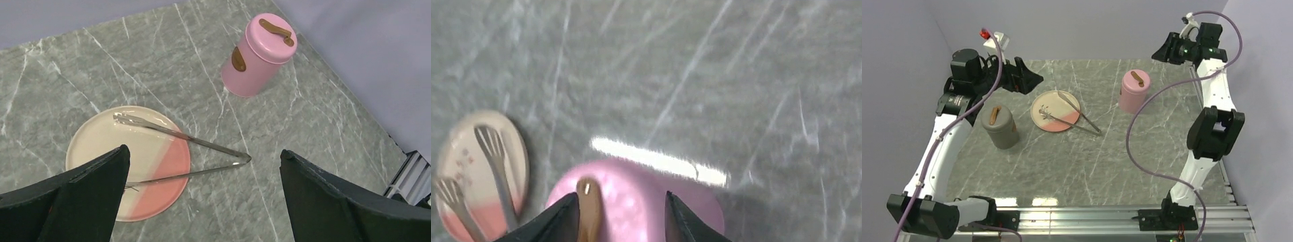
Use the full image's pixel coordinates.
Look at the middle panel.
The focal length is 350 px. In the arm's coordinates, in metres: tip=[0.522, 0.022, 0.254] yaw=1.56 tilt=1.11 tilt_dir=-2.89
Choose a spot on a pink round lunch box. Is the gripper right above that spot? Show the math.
Pink round lunch box: pixel (635, 230)
Spot straight below the gripper: (738, 210)
Error right in the picture ≈ -0.032 m
Error up in the picture ≈ -0.015 m
Picture right, in the arm's axes = (cos(yaw), sin(yaw)) = (cos(1.56), sin(1.56)) = (0.011, 1.000)
Picture up, in the arm's axes = (-sin(yaw), cos(yaw)) = (-1.000, 0.011)
Move = error right × picture right + error up × picture up = -0.032 × (0.011, 1.000) + (-0.015) × (-1.000, 0.011) = (0.015, -0.032) m
Target = tip + move = (0.522, 0.022) + (0.015, -0.032) = (0.537, -0.010) m
Distance to move = √(0.015² + (-0.032)²) = 0.035 m
Lined up (within 0.02 m)? 0.035 ≥ 0.02, so no
